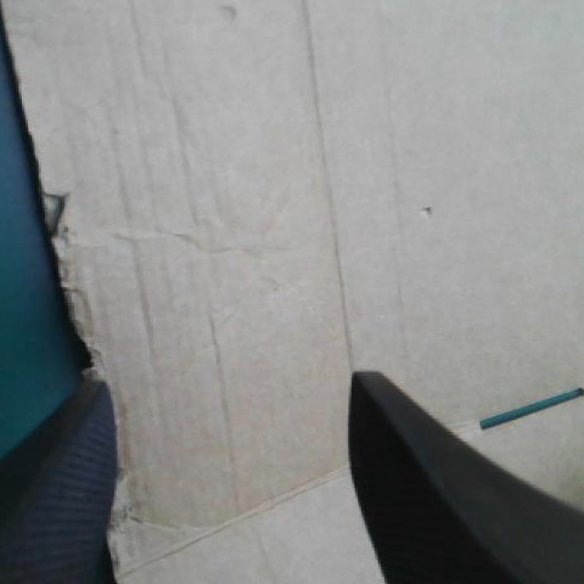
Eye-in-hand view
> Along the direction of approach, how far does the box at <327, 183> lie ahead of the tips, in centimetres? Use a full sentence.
Along where the gripper points, the separation between its tips and the box at <327, 183> is 11.2cm.
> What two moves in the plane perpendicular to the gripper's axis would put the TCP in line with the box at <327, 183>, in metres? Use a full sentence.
Aligning the claw with the box at <327, 183> in the gripper frame takes 0.037m right and 0.022m up.
